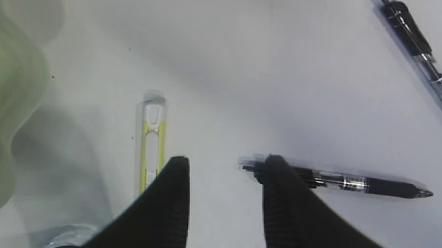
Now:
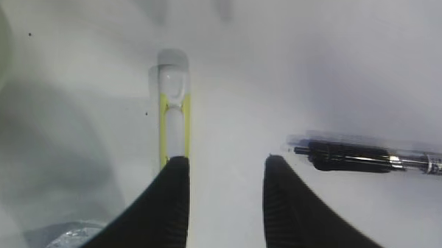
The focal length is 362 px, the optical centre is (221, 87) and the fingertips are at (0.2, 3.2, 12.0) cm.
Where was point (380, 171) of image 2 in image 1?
[308, 186]
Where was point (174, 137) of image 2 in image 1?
[152, 155]
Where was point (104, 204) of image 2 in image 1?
[95, 210]
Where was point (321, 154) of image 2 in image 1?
[263, 171]
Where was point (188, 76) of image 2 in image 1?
[165, 109]
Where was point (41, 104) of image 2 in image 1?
[55, 126]
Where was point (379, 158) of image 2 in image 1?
[308, 176]
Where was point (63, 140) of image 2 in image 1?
[68, 155]
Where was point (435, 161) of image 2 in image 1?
[349, 179]
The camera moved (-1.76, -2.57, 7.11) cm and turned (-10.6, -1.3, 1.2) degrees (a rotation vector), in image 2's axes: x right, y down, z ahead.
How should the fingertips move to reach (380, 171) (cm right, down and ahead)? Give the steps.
Match in image 1: (308, 186)
Lens distortion: small
With the camera's turn undone = (308, 186) rotated by (10.6, 1.3, -1.2) degrees = (315, 115)
Shift in x = 315 - 380 = -65 px
Pixels from centre = 315 - 221 = 94 px
Depth = (focal length * move right - pixels from centre * move ahead) / shift = (362 * (-1.76) - 94 * 7.11) / (-65) = (-637.12 - 668.34) / (-65) = -1305.46 / (-65) = 20.1 cm
Right of the camera = (x - centre x) * depth / focal length = (380 - 221) * 20.1 / 362 = 8.8 cm
Down from the camera = (y - centre y) * depth / focal length = (171 - 87) * 20.1 / 362 = 4.7 cm
Offset = (right, down, depth) - fingertips = (8.8, 4.7, 20.1) - (0.2, 3.2, 12.0) = (8.6, 1.5, 8.1) cm
Would closing now pinch that exact spot? no
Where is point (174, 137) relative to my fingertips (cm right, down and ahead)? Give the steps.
Match in image 1: (152, 155)
Lens distortion: small
With the camera's turn undone = (152, 155) rotated by (10.6, 1.3, -1.2) degrees = (162, 88)
Shift in y = 88 - 137 = -49 px
Pixels from centre = 88 - 87 = 1 px
Depth = (focal length * move down - pixels from centre * move ahead) / shift = (362 * (-2.57) - 1 * 7.11) / (-49) = (-930.34 - 7.11) / (-49) = -937.45 / (-49) = 19.1 cm
Right of the camera = (x - centre x) * depth / focal length = (174 - 221) * 19.1 / 362 = -2.5 cm
Down from the camera = (y - centre y) * depth / focal length = (137 - 87) * 19.1 / 362 = 2.6 cm
Offset = (right, down, depth) - fingertips = (-2.5, 2.6, 19.1) - (0.2, 3.2, 12.0) = (-2.7, -0.6, 7.1) cm
Would closing now pinch that exact spot? no
